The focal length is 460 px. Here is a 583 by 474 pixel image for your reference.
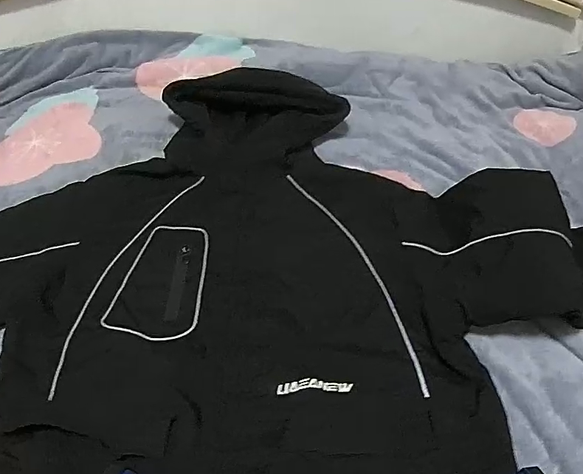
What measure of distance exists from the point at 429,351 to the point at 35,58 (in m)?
0.999

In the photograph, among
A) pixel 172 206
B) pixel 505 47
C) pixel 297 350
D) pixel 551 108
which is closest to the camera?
pixel 297 350

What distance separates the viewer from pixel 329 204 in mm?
624

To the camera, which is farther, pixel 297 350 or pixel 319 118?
pixel 319 118

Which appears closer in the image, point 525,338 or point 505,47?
point 525,338

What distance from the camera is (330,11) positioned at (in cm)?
90.8

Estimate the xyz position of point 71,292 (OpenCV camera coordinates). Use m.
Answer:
(-0.271, 0.055, 0.515)

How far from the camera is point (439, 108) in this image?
797 mm

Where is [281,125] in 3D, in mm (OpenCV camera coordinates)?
(-18, -178, 713)

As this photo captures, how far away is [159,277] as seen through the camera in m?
0.533

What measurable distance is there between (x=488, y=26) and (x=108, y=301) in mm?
959

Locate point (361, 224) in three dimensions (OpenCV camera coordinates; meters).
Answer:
(0.092, -0.017, 0.596)

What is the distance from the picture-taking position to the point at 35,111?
0.845m

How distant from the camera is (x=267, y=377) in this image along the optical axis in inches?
17.68

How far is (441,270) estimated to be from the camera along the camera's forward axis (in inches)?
20.71

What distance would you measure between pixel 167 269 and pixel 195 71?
1.606 ft

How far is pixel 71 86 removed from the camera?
87.6 cm

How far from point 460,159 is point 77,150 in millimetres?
649

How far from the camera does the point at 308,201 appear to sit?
0.626m

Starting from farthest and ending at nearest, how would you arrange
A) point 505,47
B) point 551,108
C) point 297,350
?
point 505,47 → point 551,108 → point 297,350

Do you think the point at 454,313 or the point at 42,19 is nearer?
the point at 454,313

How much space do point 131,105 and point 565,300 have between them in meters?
0.789

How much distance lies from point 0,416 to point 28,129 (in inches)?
25.21
